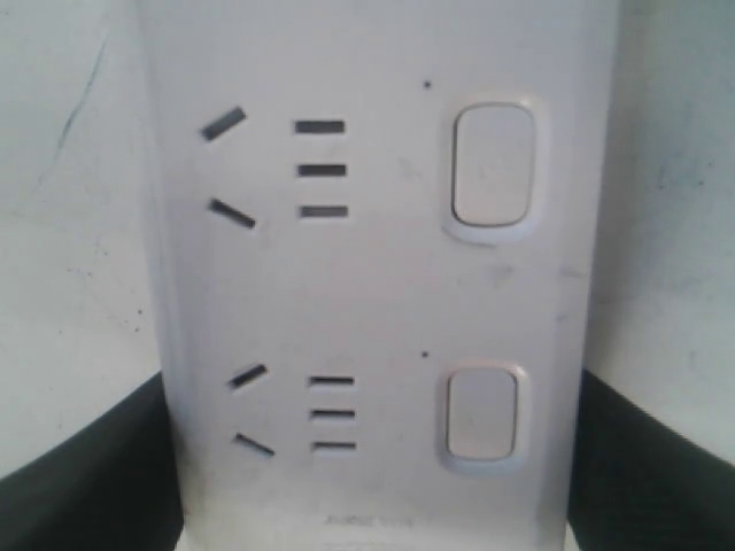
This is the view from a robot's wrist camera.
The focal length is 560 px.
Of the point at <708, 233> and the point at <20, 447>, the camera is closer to the point at <708, 233>.
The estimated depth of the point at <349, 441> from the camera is 0.084 m.
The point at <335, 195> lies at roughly 0.075 m from the camera.
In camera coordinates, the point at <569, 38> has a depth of 0.068 m.
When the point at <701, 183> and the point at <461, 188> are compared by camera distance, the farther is the point at <701, 183>.
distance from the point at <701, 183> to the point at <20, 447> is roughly 0.161 m
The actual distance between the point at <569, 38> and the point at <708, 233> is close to 0.055 m.
